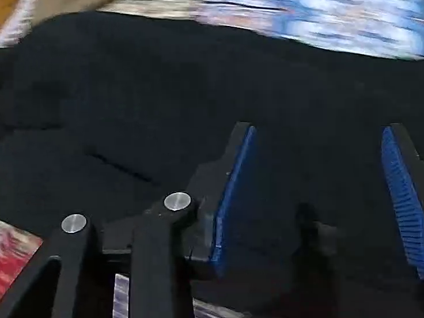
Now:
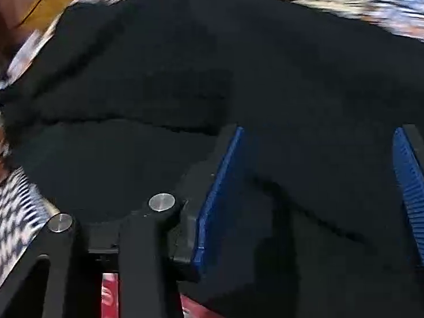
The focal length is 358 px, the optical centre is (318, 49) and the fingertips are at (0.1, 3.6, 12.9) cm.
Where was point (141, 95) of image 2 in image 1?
[32, 115]
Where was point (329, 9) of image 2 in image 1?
[165, 17]
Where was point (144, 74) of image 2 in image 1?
[32, 96]
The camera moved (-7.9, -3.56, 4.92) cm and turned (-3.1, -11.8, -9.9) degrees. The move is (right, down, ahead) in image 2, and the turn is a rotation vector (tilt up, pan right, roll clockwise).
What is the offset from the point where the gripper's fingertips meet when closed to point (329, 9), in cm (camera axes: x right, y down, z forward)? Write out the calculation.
Match in image 1: (165, 17)
Lens distortion: too large to triangulate
Estimated depth ≈ 29.5 cm
Right of the camera = (x − centre x) × depth ÷ focal length = (329 − 318) × 29.5 ÷ 358 = 0.9 cm
Down from the camera = (y − centre y) × depth ÷ focal length = (9 − 49) × 29.5 ÷ 358 = -3.3 cm
Offset = (right, down, depth) − fingertips = (0.9, -3.3, 29.5) − (0.1, 3.6, 12.9) = (0.8, -6.9, 16.6) cm
Between the fingers? no
